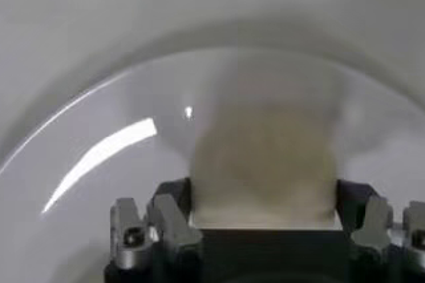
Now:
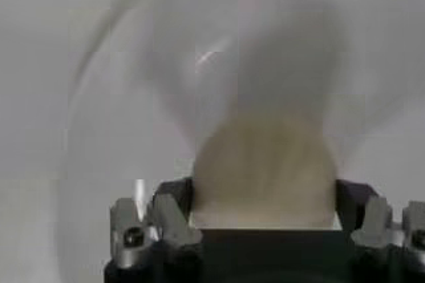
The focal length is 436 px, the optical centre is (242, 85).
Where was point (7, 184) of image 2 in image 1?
out of view
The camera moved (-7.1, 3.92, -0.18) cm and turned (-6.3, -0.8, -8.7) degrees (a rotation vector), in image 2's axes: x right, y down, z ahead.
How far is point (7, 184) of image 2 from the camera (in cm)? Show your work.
Match in image 1: out of view, so can't triangulate
Depth by eye ≈ 26.3 cm
